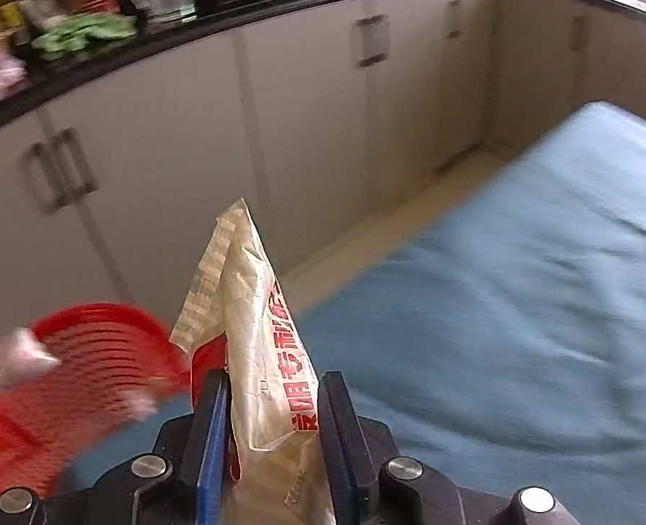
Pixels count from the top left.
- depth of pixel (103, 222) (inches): 29.6
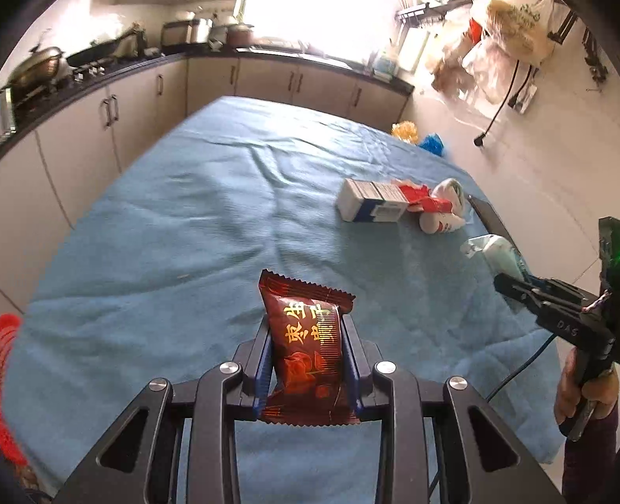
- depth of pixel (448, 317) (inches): 8.3
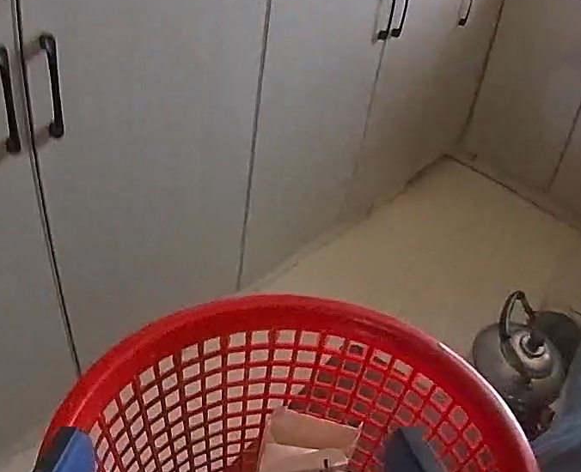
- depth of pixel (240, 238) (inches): 40.0
